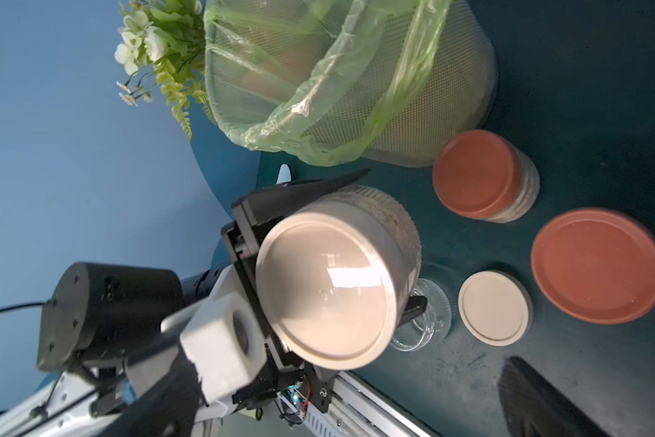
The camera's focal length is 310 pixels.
Input: I need the distance between the fingertips and the beige lid @ column 327, row 259. Answer in mm. Answer in a sentence.
Output: The straight-line distance between the gripper tips and the beige lid @ column 327, row 259 is 62 millimetres.
